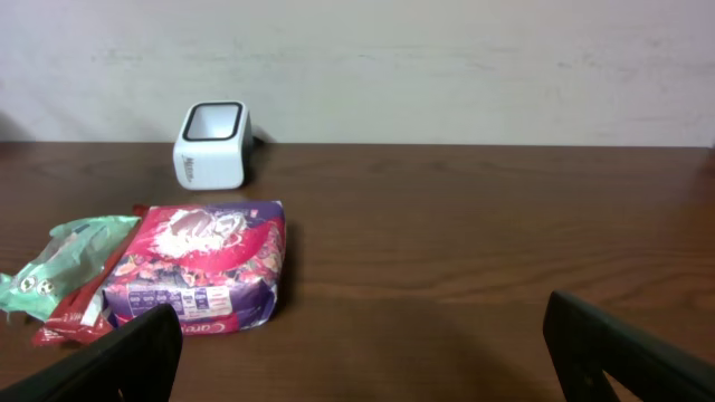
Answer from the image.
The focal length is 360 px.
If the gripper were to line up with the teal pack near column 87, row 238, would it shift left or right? For the teal pack, it's left.
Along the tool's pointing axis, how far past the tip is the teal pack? Around 20.8 cm to go.
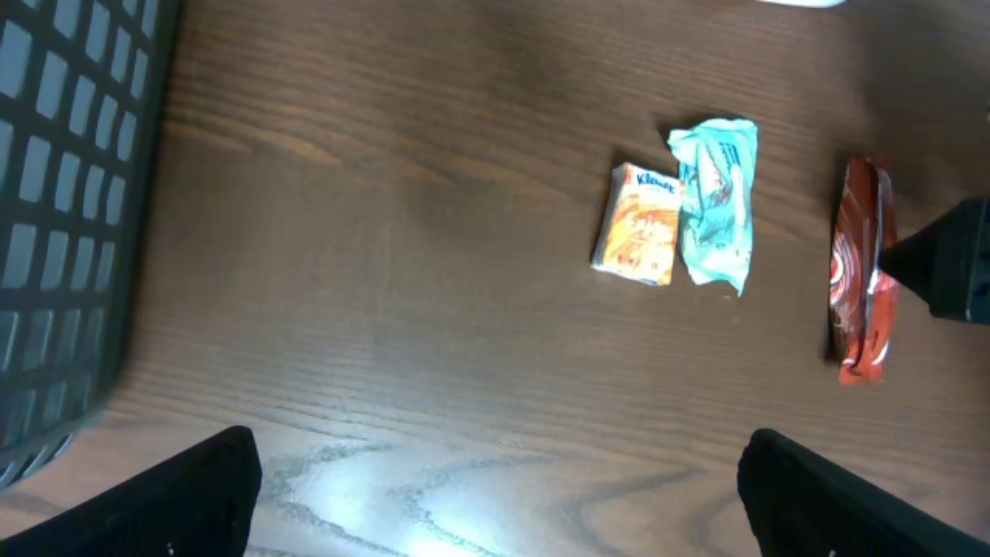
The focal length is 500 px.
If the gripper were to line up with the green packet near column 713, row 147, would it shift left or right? For the green packet, it's right.
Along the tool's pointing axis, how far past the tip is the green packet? Around 27.0 cm to go.
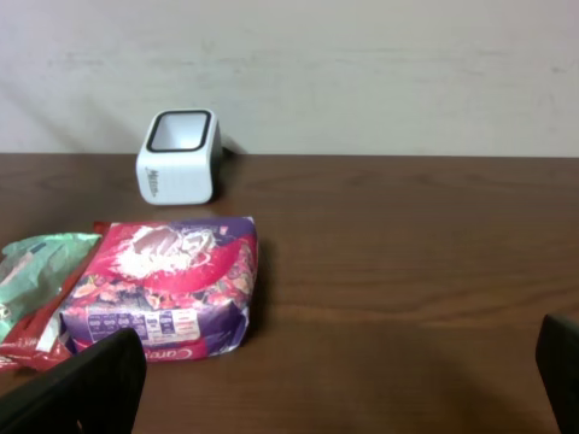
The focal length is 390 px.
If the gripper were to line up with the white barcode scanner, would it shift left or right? For the white barcode scanner, it's left.
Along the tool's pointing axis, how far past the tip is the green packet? Around 21.3 cm to go.
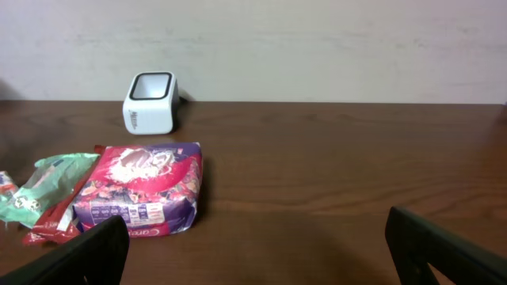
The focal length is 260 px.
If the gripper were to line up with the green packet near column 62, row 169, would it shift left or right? For the green packet, it's left.
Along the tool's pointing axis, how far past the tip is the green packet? Around 21.3 cm to go.
